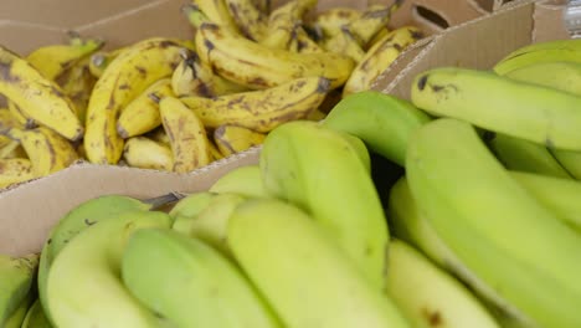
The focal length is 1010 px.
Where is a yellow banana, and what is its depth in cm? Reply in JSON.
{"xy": [265, 61], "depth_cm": 120.5}
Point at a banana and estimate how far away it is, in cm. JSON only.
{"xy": [342, 180], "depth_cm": 67.3}
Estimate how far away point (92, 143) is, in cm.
118.7
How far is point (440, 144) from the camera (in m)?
0.680
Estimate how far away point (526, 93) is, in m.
0.699
